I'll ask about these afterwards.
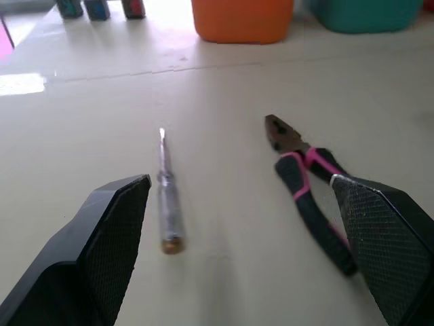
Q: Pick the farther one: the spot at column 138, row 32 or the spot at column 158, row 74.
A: The spot at column 138, row 32.
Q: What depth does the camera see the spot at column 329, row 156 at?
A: 21.4 centimetres.
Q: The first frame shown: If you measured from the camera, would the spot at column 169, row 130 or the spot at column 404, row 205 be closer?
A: The spot at column 404, row 205.
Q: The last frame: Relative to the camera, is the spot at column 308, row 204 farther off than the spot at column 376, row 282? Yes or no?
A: Yes.
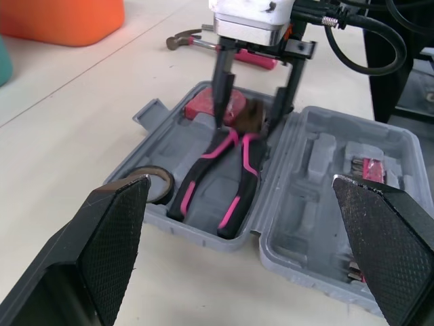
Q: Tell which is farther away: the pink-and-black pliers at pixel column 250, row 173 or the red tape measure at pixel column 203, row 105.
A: The red tape measure.
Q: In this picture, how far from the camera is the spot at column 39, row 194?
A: 21.6 centimetres.
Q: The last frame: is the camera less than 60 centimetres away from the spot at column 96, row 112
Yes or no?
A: Yes.
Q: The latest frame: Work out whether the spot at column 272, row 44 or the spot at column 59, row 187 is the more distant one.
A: The spot at column 59, row 187.
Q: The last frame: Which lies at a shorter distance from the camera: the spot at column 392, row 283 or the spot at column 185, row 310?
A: The spot at column 392, row 283.
